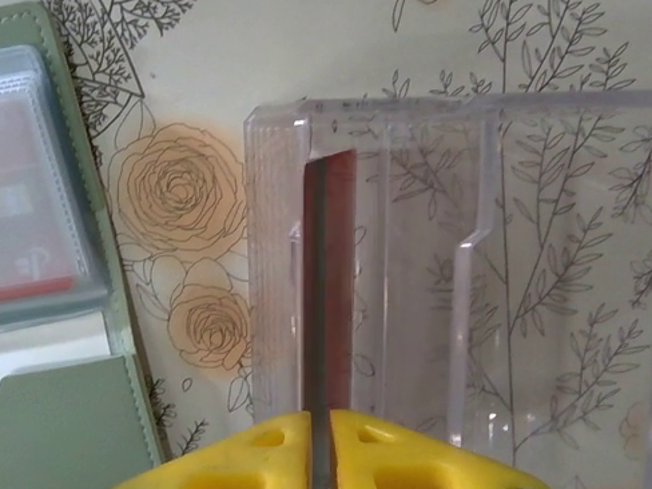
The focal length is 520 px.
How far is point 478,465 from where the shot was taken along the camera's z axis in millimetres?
70

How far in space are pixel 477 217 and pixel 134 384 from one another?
113 millimetres

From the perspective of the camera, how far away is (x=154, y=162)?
149 millimetres

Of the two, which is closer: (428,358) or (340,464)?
(340,464)

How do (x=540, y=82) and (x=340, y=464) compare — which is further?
(x=540, y=82)

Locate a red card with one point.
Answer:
(328, 263)

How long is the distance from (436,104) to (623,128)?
53 mm

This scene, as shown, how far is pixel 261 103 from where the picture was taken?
0.145m

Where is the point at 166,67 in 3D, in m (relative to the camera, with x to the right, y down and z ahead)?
(-0.045, -0.050, 0.144)

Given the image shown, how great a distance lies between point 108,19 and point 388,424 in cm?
12.9

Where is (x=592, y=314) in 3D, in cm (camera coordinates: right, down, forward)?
(7.9, 2.1, 15.5)

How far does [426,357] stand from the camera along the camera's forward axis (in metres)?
0.155

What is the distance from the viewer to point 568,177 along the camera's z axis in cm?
14.7

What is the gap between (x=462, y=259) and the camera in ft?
0.493

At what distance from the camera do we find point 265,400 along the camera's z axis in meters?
0.163

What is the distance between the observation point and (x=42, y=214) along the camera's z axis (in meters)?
0.140

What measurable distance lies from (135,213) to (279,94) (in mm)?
55
